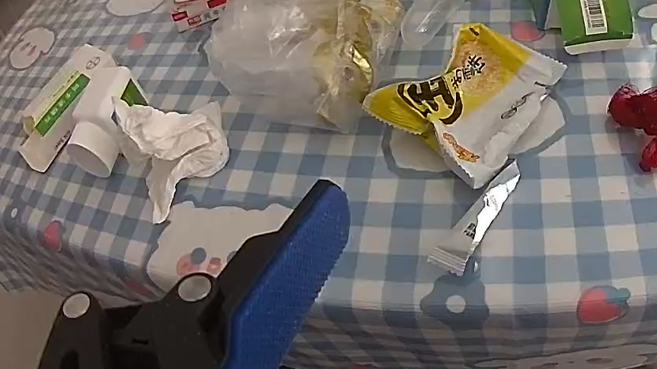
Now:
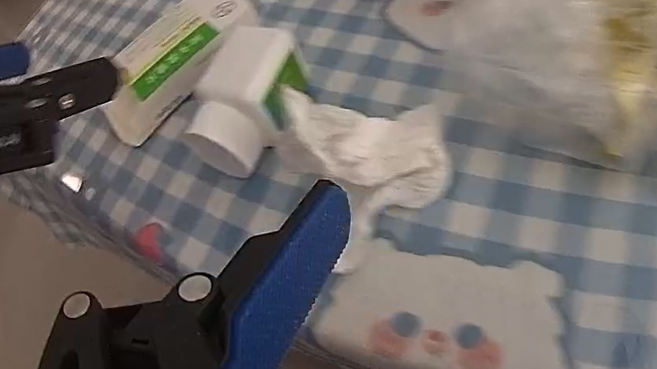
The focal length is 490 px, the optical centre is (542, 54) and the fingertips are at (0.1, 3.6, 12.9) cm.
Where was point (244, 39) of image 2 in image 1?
[100, 75]
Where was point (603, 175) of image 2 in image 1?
[334, 137]
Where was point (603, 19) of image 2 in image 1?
[313, 20]
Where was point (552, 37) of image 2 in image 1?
[269, 39]
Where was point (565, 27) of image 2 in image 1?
[280, 30]
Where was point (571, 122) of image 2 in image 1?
[297, 100]
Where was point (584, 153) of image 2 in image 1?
[317, 123]
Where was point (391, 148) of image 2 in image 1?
[179, 130]
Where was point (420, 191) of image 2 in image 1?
[206, 162]
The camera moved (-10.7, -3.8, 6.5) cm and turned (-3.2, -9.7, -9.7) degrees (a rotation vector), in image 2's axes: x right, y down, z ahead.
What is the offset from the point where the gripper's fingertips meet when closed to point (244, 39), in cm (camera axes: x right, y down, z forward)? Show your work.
Same point in image 1: (100, 75)
Lens distortion: too large to triangulate
Depth ≈ 20.8 cm
Right of the camera ≈ -14.6 cm
Down from the camera ≈ -0.8 cm
From the fingertips = (right, down, depth) − fingertips = (-14.6, -0.8, 20.8) − (0.1, 3.6, 12.9) = (-14.7, -4.4, 7.9) cm
If I closed now, would that point be between the fingertips? no
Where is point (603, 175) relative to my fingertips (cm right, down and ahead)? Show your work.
Same point in image 1: (334, 137)
Lens distortion: too large to triangulate
Depth ≈ 21.4 cm
Right of the camera = (x − centre x) × depth ÷ focal length = (603 − 542) × 21.4 ÷ 490 = 2.7 cm
Down from the camera = (y − centre y) × depth ÷ focal length = (175 − 54) × 21.4 ÷ 490 = 5.3 cm
From the fingertips = (right, down, depth) − fingertips = (2.7, 5.3, 21.4) − (0.1, 3.6, 12.9) = (2.6, 1.7, 8.5) cm
If I closed now, would that point be between the fingertips? no
